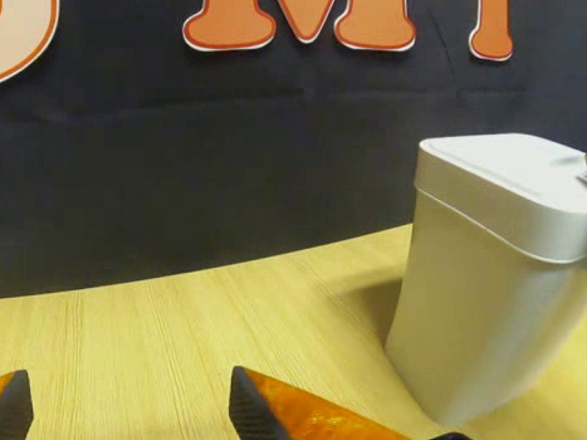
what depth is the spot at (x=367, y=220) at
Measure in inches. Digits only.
29.8
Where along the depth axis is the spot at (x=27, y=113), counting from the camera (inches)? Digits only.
15.2
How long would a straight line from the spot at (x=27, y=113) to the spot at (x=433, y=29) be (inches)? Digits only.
25.5
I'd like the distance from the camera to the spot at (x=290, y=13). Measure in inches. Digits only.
18.4
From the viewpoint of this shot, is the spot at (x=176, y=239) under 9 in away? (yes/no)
No
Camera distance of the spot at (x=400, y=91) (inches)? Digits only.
24.9
